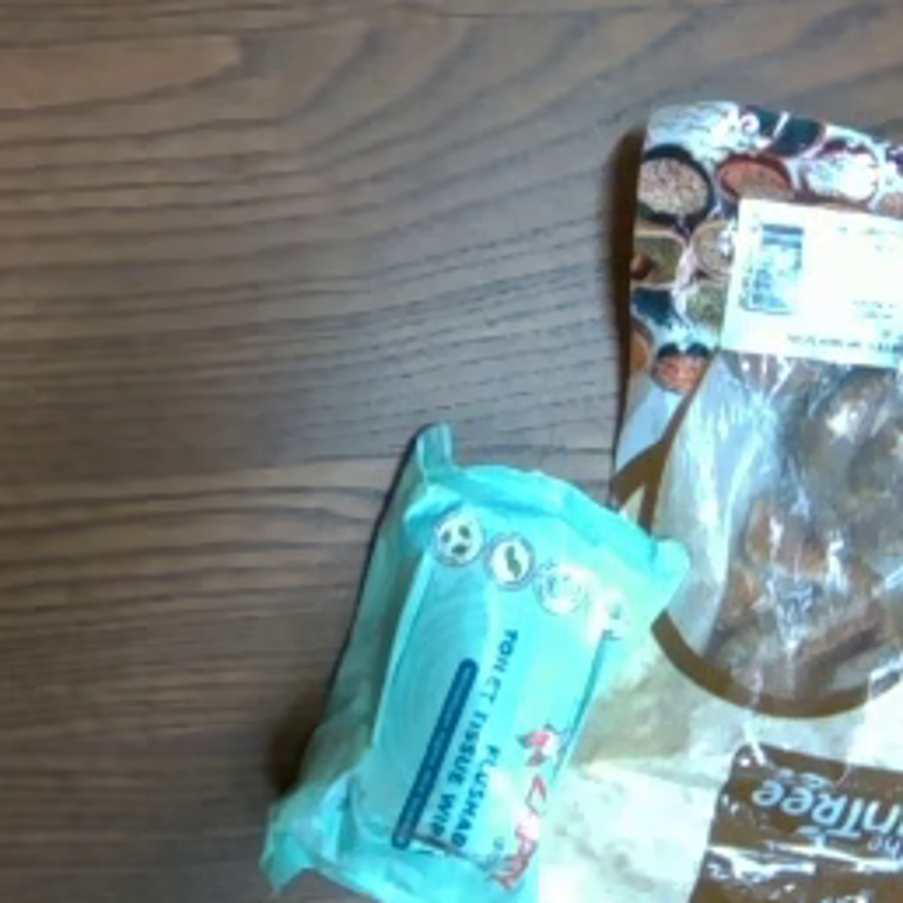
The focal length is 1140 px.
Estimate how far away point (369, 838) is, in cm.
28.6
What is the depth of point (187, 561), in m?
0.315
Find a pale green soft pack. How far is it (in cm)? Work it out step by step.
Location: (523, 582)
Endpoints: (347, 651), (573, 744)
Apparent span = √((573 − 347)² + (744 − 651)²) = 244 px
Real span ≈ 6.4 cm
Depth = focal length × real span ÷ apparent span = 1140 × 6.4 ÷ 244 = 29.9 cm
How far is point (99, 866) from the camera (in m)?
0.311
